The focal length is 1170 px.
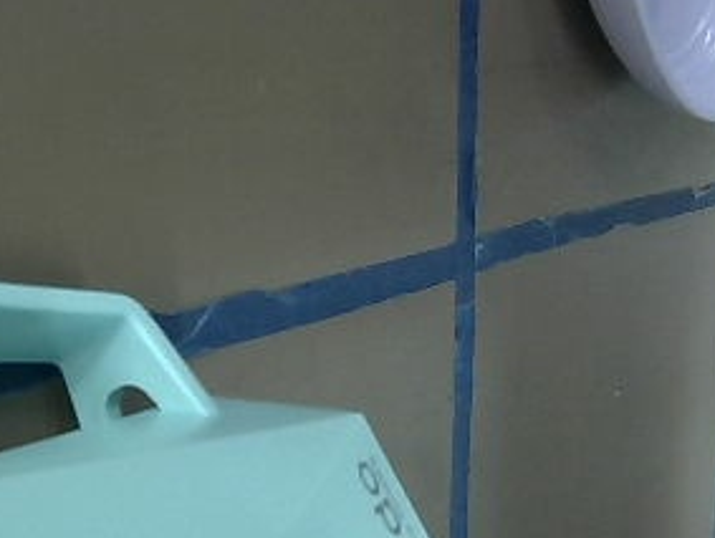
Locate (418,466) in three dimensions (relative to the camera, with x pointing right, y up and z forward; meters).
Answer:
(0.016, -0.053, 0.313)

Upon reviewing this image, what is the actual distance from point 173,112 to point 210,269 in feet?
0.107

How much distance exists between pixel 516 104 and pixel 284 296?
11.4cm

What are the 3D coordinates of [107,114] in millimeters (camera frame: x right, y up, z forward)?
(-45, 28, 209)

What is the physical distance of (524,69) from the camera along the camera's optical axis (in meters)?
0.343

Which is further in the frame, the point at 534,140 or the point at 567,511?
the point at 567,511

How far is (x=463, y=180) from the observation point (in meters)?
0.320

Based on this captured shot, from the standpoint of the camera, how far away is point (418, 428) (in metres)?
0.311

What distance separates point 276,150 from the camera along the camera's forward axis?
251 mm

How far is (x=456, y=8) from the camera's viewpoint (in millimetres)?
307

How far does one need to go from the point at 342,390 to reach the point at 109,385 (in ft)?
0.302

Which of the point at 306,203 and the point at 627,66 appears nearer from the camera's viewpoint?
the point at 306,203

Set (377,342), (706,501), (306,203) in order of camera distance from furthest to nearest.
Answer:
(706,501) → (377,342) → (306,203)

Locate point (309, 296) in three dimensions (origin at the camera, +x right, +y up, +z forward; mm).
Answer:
(-11, -6, 265)

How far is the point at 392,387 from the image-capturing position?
0.299 m

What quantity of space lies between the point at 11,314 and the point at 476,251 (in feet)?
0.581

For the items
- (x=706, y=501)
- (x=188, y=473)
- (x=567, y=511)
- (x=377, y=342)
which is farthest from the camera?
(x=706, y=501)

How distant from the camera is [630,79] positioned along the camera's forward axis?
1.336 feet

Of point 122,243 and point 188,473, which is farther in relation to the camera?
point 122,243

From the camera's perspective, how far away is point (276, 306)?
0.255m

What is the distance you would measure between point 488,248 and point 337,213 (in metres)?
0.076

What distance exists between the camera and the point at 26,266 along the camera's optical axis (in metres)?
0.195

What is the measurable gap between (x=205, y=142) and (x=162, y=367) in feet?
0.181
